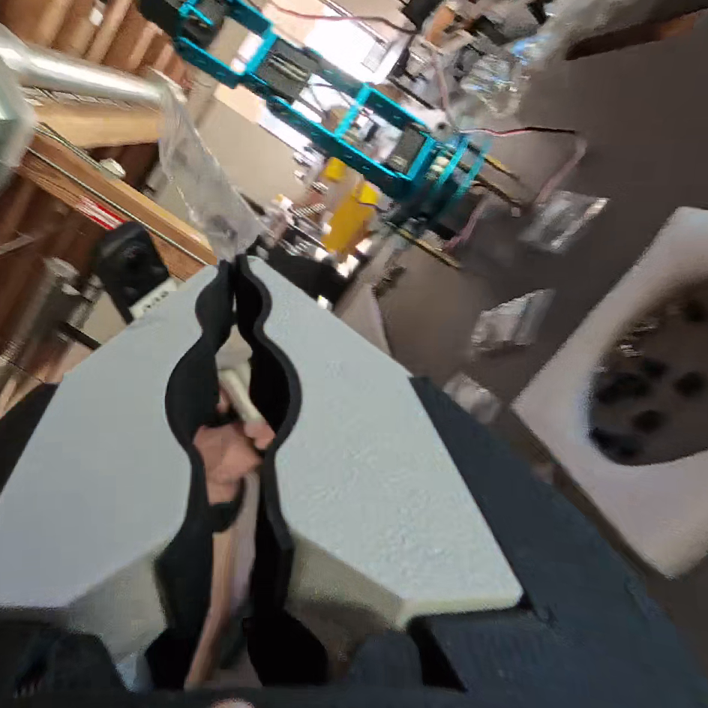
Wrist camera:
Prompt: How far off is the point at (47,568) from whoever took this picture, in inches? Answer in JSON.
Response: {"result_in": 2.5}

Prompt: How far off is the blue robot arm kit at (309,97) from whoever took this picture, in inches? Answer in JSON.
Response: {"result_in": 19.4}

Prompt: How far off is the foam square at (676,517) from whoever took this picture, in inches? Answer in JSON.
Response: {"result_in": 8.3}

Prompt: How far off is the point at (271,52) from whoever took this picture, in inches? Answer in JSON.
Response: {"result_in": 18.2}

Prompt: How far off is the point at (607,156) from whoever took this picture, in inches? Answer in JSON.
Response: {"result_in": 16.3}

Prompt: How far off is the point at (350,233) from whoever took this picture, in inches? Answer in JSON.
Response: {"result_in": 107.6}

